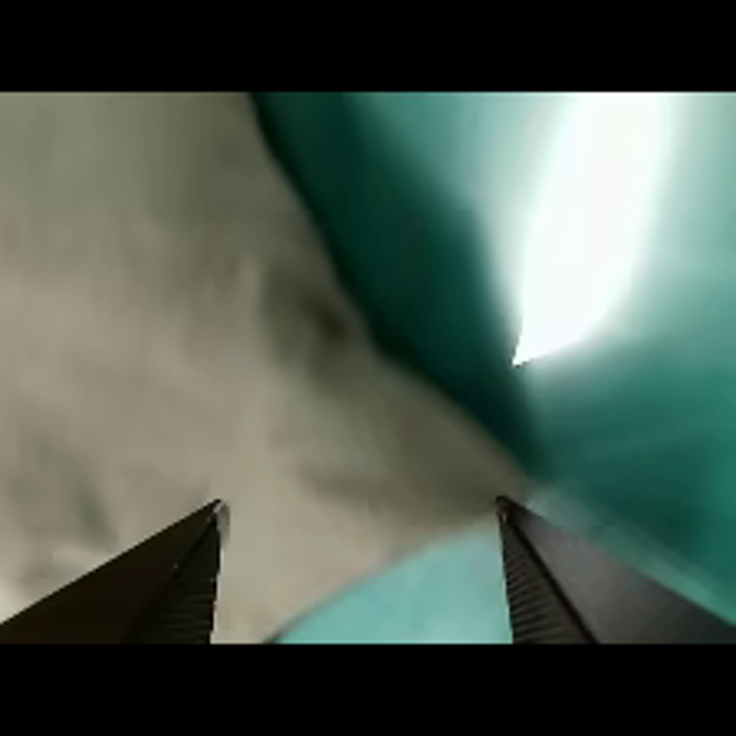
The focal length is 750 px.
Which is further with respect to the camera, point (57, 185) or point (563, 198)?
point (57, 185)

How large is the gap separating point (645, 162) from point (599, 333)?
0.087 ft

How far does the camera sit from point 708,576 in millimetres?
121

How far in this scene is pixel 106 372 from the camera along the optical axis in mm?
186

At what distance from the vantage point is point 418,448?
0.15 meters

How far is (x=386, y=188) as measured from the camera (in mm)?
138

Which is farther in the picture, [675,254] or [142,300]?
[142,300]

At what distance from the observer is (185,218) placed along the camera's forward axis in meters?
0.16

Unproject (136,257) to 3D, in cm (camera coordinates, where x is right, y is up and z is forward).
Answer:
(-4.1, 3.4, 16.8)

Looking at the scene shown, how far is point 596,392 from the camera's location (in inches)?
4.91

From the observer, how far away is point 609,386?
12.3 cm

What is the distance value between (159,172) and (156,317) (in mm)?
32

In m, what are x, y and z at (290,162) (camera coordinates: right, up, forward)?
(-0.006, 0.049, 0.148)

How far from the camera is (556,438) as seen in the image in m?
0.13

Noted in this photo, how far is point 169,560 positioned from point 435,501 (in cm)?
5.3

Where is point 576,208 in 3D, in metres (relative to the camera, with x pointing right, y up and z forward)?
(0.041, 0.032, 0.119)

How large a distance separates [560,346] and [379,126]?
5.1cm

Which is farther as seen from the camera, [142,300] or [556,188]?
[142,300]

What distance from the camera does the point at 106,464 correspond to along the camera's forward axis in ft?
0.65

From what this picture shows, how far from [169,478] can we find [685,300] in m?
0.12

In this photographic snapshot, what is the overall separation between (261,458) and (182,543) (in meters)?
0.03
